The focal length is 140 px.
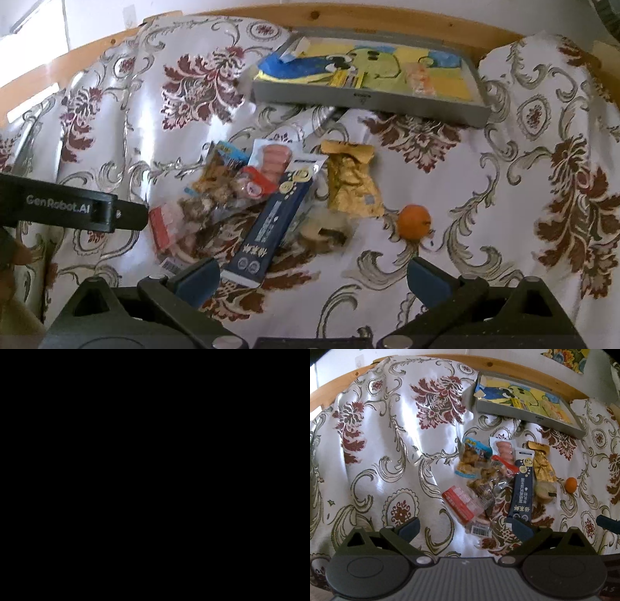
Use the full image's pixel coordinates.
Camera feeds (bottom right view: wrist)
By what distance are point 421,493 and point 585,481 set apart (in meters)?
0.40

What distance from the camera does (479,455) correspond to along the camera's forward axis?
11.04 inches

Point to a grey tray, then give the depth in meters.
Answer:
[527,415], 0.312 meters

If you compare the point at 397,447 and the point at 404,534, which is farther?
the point at 397,447

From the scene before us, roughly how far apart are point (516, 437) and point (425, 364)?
1.078 feet

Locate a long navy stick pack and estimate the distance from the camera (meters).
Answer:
[522, 488], 0.251 meters

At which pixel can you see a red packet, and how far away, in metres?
[460, 504], 0.214 metres

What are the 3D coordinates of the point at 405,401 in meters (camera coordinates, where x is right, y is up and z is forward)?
(-0.127, 0.169, 0.243)

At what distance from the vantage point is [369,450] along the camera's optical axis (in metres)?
0.21

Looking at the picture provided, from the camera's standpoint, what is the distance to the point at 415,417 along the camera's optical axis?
0.859 ft

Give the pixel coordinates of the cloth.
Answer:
[378, 446]

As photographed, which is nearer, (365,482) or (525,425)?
(365,482)

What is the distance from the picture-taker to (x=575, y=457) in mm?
309

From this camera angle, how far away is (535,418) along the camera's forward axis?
0.31 metres

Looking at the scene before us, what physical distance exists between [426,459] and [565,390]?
0.62 meters

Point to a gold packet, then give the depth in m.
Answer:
(542, 465), 0.293 m

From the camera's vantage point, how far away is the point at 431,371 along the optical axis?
0.964 ft

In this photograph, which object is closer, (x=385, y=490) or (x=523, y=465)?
(x=385, y=490)

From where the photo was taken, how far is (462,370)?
13.27 inches

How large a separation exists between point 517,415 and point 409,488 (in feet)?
1.00

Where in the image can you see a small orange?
(570, 484)

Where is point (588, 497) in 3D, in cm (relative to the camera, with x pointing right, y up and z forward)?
(30.2, -3.6, 25.9)

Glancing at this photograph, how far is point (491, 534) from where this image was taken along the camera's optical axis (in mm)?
211
